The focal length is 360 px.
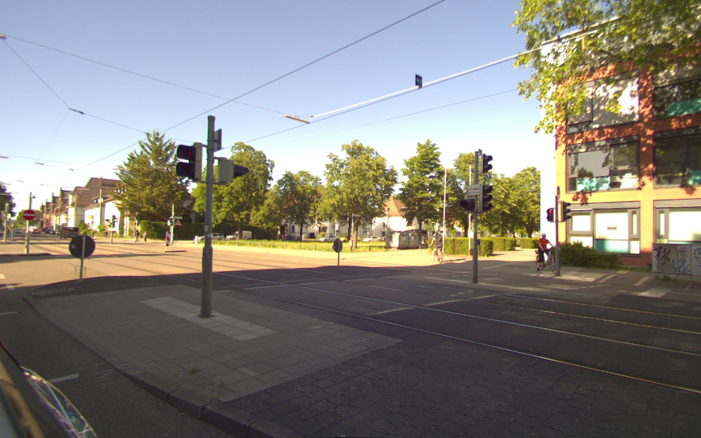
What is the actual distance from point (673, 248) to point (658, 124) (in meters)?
7.03

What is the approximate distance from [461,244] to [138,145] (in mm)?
55060

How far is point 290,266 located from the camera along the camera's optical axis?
1580 centimetres

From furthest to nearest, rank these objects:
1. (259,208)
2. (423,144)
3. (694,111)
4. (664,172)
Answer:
(259,208)
(423,144)
(664,172)
(694,111)

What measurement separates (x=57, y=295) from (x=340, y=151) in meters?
24.6

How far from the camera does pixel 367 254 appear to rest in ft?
87.9

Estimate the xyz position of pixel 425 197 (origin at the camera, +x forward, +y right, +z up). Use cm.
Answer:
(3480, 769, 191)

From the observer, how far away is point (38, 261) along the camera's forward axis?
1667cm

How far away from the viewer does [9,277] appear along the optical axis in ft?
36.6

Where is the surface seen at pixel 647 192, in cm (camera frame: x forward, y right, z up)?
(1745, 1447, 120)

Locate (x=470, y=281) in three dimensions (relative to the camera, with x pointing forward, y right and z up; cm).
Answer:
(1210, 415, -205)

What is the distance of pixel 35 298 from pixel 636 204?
2313 cm

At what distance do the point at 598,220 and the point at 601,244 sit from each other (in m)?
1.26

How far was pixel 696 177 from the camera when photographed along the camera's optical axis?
1640 centimetres

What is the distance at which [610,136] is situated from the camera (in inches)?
734

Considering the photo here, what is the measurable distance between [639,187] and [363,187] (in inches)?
674

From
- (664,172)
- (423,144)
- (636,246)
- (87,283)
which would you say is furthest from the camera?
(423,144)

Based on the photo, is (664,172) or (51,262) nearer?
(51,262)

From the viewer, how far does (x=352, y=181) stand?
95.3 ft

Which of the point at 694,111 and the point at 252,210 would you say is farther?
the point at 252,210

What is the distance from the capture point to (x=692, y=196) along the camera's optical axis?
643 inches

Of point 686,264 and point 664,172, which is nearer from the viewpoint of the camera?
point 686,264

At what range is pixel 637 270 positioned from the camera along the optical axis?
1630 centimetres
